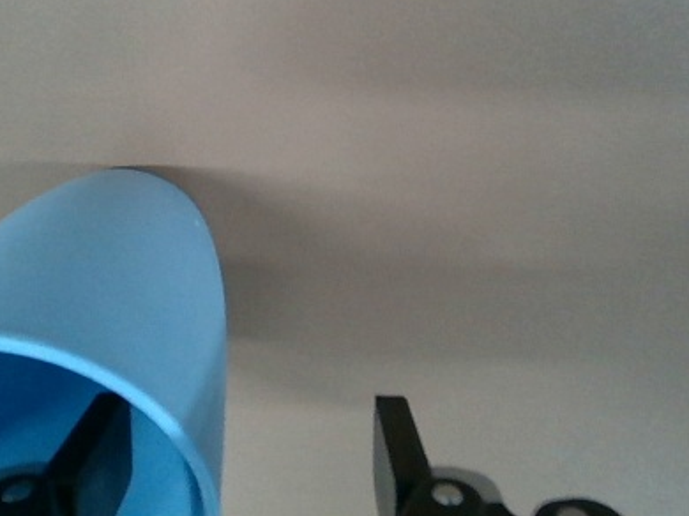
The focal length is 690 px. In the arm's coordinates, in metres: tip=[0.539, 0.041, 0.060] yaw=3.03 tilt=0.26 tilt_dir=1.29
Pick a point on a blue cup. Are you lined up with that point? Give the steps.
Blue cup: at (90, 294)
Going straight down, the gripper lands at: (274, 290)
Offset right in the image ~ -0.028 m
Offset up in the image ~ 0.048 m
Image right, in the arm's axes = (cos(yaw), sin(yaw)) = (cos(3.03), sin(3.03)) = (-0.994, 0.111)
Image up, in the arm's axes = (-sin(yaw), cos(yaw)) = (-0.111, -0.994)
Move = offset right * image right + offset up * image up = -0.028 * (-0.994, 0.111) + 0.048 * (-0.111, -0.994) = (0.023, -0.051) m
Target = tip + move = (0.539, 0.041) + (0.023, -0.051) = (0.562, -0.010) m
Distance to move = sqrt(0.023**2 + (-0.051)**2) = 0.056 m
Lined up (within 0.02 m)? 0.056 >= 0.02, so no
